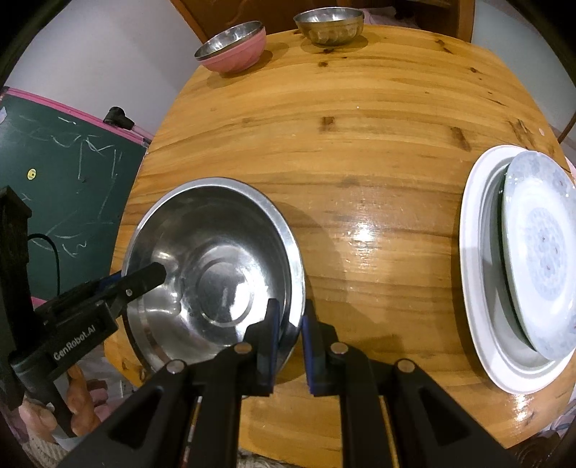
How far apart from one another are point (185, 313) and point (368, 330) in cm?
14.9

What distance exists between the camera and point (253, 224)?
150mm

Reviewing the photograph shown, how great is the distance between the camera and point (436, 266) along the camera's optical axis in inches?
5.33

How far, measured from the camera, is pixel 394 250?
0.148 m

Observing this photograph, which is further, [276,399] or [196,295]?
[196,295]

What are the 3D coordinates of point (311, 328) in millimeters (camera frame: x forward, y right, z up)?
(95, 10, -37)

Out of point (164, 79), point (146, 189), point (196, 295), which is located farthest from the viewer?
point (164, 79)

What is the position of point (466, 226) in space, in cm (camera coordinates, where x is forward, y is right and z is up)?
(11.7, 12.4, 1.5)

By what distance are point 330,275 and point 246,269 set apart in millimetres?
64

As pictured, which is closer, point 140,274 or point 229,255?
point 140,274

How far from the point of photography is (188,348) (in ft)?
0.510

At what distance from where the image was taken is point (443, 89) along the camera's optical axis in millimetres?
165

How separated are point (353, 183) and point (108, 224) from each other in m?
0.581

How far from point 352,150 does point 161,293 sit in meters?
0.209

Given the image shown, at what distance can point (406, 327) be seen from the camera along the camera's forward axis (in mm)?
132

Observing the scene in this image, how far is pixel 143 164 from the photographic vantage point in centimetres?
27.9

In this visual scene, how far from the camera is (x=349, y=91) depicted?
0.647 ft

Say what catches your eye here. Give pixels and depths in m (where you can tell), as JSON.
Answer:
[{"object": "white plate", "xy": [479, 274]}, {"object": "small steel bowl", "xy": [330, 21]}, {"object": "patterned plate", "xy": [540, 251]}, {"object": "large steel bowl", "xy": [216, 267], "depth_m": 0.177}]
